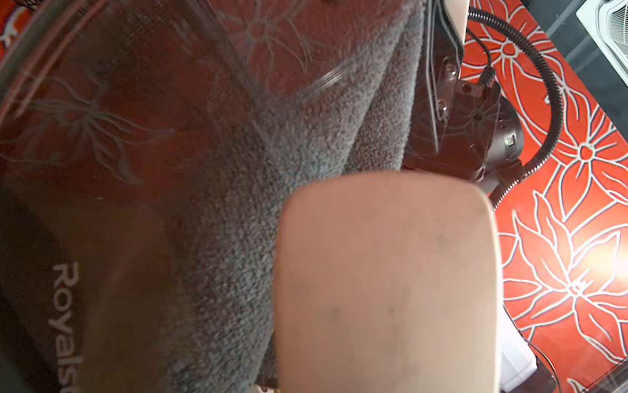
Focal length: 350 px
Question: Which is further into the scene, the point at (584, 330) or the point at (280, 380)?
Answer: The point at (584, 330)

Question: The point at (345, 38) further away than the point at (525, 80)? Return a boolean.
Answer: False

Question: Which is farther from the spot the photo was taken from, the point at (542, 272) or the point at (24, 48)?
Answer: The point at (542, 272)

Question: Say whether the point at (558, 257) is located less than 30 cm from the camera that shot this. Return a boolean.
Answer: False

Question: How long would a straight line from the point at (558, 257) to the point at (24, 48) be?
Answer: 87.3 cm

